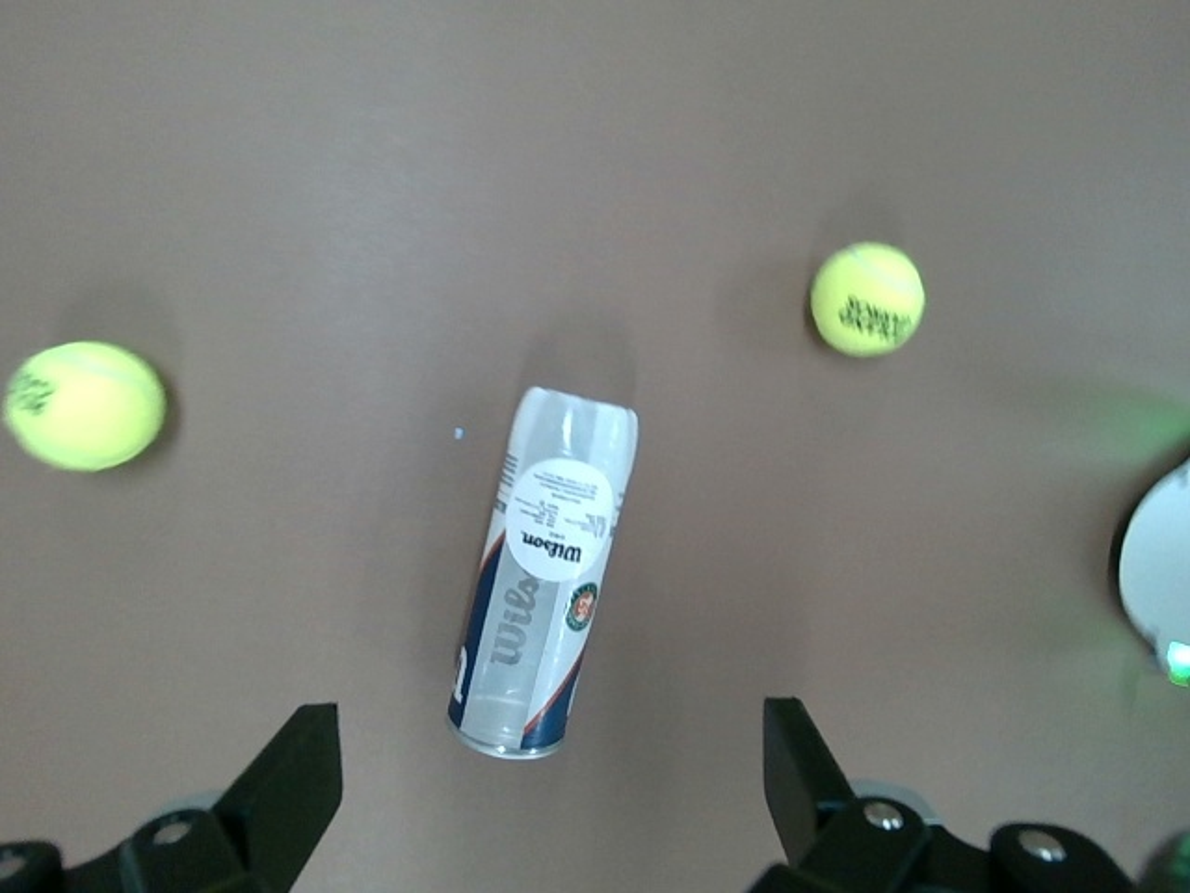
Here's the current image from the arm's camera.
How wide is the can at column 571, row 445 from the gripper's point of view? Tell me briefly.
Just about 73 millimeters.

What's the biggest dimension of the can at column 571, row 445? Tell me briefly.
211 millimeters, roughly.

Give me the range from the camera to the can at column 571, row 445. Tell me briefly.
405 millimeters from the camera.

